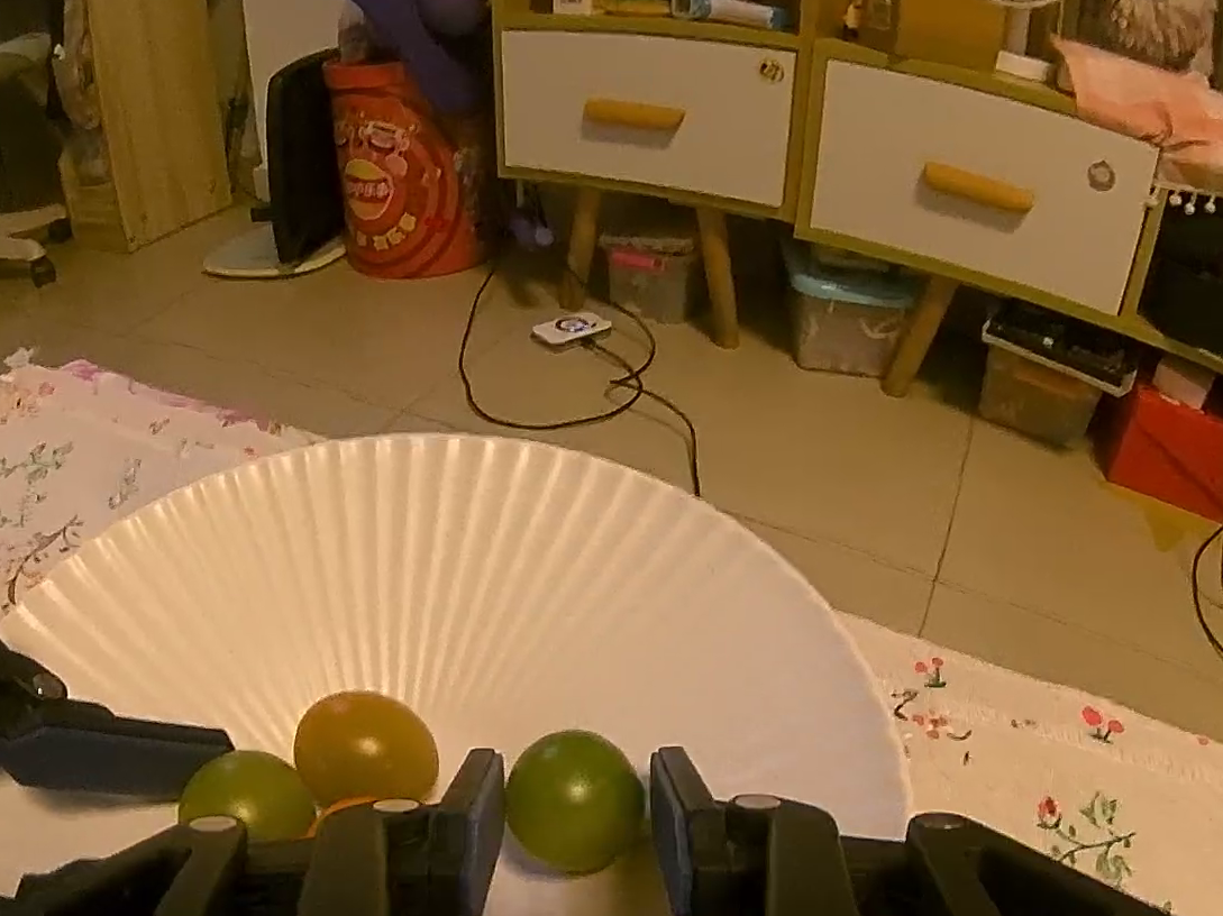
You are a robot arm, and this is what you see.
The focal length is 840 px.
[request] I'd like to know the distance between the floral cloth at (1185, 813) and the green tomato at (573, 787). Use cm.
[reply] about 17.0 cm
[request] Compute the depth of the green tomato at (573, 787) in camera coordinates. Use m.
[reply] about 0.146 m
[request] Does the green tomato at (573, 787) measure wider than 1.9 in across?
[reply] no
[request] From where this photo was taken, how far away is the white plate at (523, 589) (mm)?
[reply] about 211 mm
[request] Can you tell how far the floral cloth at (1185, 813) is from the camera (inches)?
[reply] about 6.9 in
